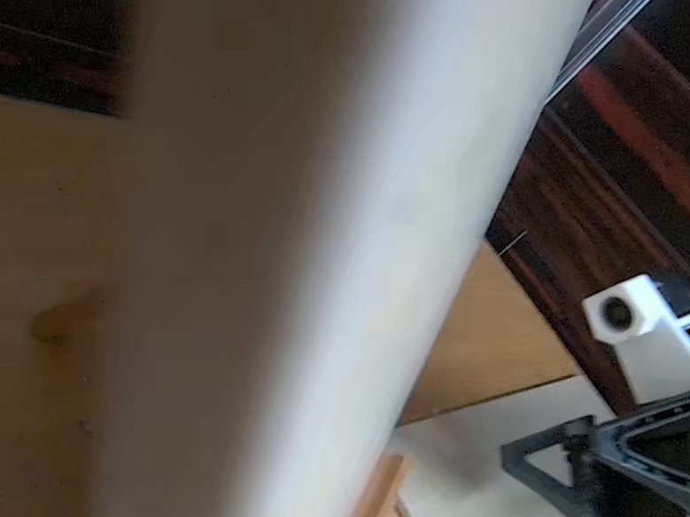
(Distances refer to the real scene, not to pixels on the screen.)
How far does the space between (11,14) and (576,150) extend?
2.360 feet

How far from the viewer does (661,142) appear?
0.852 m

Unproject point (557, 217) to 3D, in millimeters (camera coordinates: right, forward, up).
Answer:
(264, 913, 42)

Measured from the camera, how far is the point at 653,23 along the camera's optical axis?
0.867 meters

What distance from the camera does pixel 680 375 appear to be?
0.397m

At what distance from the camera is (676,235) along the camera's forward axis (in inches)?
32.87

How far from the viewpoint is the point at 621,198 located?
0.872 m

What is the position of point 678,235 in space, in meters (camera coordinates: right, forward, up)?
(0.366, 0.833, 0.014)

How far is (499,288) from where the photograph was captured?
2.857ft

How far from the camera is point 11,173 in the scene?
15.57 inches

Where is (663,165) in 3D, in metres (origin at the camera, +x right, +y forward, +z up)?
(0.352, 0.848, 0.090)

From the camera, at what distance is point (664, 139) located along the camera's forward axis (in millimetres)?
851

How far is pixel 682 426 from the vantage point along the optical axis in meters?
0.365

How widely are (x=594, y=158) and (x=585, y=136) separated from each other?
29mm
